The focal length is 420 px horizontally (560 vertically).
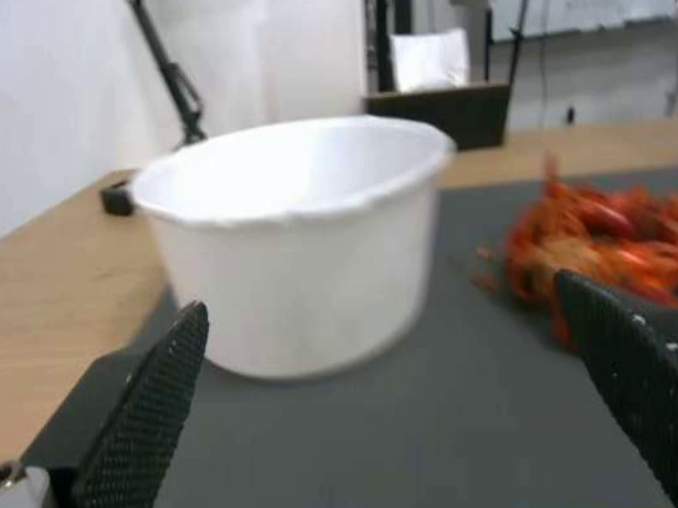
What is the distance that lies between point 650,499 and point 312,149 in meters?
0.34

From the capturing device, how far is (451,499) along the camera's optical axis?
0.21m

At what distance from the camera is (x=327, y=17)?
75.7 centimetres

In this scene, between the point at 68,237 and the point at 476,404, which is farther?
the point at 68,237

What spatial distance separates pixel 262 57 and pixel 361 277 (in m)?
0.62

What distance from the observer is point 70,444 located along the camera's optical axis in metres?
0.10

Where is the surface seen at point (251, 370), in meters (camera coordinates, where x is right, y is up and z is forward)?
(-0.058, -0.059, 0.282)

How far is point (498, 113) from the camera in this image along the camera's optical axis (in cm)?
71.0

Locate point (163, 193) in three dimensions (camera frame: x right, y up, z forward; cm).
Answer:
(-13.9, 3.6, 33.5)

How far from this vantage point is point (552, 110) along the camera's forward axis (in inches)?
113.23

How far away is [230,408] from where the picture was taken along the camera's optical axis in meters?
0.27

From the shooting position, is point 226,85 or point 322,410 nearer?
point 322,410

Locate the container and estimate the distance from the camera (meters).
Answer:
[296, 237], 0.235 meters

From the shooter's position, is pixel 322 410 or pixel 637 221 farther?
pixel 637 221

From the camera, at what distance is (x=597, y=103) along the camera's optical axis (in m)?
2.82

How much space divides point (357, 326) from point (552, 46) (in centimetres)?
300.3

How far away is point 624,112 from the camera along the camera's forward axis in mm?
2827

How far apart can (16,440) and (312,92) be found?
2.113 feet
